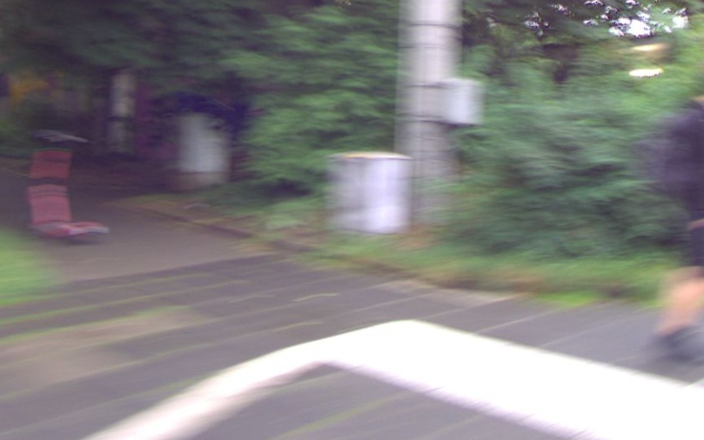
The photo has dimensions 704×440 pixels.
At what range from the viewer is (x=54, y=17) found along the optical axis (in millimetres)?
12935

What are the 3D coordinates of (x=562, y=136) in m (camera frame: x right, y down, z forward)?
(1.93, -0.74, 7.96)

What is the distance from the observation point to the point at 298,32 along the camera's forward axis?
11.5 m

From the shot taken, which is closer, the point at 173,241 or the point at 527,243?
the point at 527,243

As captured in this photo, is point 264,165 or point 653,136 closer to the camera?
point 653,136

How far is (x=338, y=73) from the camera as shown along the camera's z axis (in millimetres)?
11695

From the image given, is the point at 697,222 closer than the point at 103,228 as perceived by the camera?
Yes

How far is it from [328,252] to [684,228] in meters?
4.16

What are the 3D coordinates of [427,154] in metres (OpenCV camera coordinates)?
(0.89, -0.75, 10.26)

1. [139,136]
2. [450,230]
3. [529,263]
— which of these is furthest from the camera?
[139,136]

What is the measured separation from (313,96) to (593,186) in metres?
4.65

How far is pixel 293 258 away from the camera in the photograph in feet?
29.5

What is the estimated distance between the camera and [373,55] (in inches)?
459

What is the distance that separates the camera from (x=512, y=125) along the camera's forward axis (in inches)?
314

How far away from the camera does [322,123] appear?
1173 centimetres

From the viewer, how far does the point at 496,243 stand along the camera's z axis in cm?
803

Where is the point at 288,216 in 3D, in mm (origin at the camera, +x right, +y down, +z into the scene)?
(-784, -41, 10707)

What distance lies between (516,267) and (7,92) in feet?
102

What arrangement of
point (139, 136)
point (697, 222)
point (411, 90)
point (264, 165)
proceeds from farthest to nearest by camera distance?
point (139, 136) → point (264, 165) → point (411, 90) → point (697, 222)

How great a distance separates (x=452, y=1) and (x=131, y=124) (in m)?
13.5

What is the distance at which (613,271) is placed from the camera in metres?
7.49

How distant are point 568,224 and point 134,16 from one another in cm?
1005

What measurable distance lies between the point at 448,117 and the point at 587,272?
3051 millimetres
